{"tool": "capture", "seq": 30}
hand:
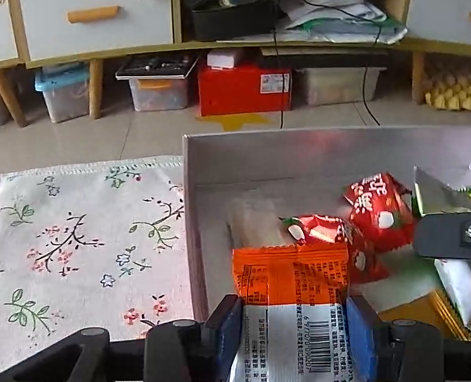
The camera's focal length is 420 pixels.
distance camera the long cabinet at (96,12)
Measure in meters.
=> 0.828
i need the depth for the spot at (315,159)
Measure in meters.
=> 0.304
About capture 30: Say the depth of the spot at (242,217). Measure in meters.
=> 0.254
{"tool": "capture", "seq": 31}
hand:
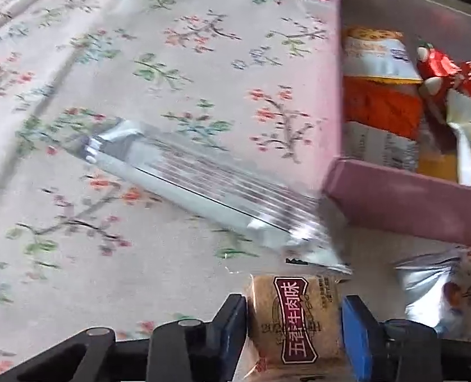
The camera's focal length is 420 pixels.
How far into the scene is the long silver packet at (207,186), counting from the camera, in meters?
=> 0.174
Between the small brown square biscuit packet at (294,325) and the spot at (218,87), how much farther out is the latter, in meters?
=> 0.121
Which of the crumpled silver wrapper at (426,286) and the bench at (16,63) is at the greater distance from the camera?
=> bench
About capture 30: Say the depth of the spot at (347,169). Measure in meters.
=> 0.312
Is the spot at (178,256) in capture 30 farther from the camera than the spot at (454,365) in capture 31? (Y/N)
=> Y.
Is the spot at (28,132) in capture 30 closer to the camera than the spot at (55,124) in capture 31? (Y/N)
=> N.
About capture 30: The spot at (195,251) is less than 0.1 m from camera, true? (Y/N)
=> N.
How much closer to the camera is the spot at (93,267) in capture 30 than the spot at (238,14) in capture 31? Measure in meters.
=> 0.056
